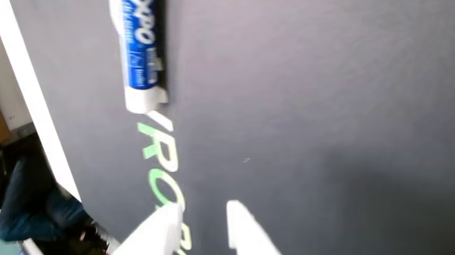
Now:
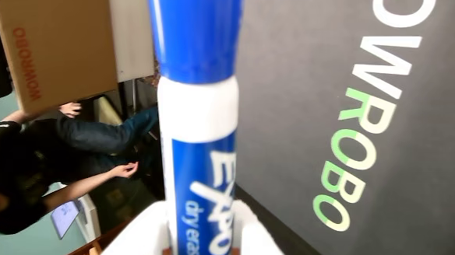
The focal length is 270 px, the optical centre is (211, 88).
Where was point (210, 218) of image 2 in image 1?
moved
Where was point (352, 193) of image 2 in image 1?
[185, 237]
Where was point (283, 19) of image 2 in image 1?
[64, 51]
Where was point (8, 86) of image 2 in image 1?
out of view
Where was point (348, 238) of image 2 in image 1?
out of view
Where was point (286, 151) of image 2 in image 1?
[126, 197]
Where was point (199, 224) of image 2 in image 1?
moved
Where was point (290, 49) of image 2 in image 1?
[83, 85]
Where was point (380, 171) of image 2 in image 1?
[193, 212]
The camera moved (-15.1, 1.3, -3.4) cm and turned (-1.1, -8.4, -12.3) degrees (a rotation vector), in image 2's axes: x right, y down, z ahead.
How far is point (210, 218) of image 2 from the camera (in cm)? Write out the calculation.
Same point in image 1: it moved, so can't triangulate
Estimated depth ≈ 7.7 cm
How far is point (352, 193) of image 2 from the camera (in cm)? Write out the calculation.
Same point in image 1: (185, 237)
Lens distortion: small
Without the rotation = (185, 237) rotated by (1.1, 8.4, 12.3) degrees = (195, 224)
Shift in x = 195 - 352 = -157 px
Pixels from centre = 195 - 211 = -16 px
Depth = (focal length · move right - pixels from centre · move ahead) / shift = (270 · (-15.1) - (-16) · (-3.4)) / (-157) = (-4077 - 54.4) / (-157) = -4131.4 / (-157) = 26.3 cm
